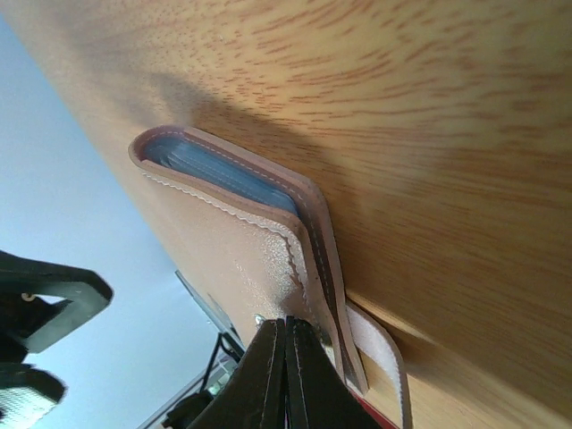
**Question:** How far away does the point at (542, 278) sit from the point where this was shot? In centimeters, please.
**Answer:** About 4.3 cm.

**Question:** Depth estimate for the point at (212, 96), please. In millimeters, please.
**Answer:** About 86 mm.

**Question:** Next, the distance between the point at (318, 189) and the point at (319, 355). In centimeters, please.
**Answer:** About 3.3 cm.

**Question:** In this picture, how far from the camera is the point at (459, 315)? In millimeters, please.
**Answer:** About 60 mm.

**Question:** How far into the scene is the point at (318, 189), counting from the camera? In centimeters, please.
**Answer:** About 7.2 cm.

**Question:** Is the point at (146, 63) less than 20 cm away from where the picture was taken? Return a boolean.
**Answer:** True

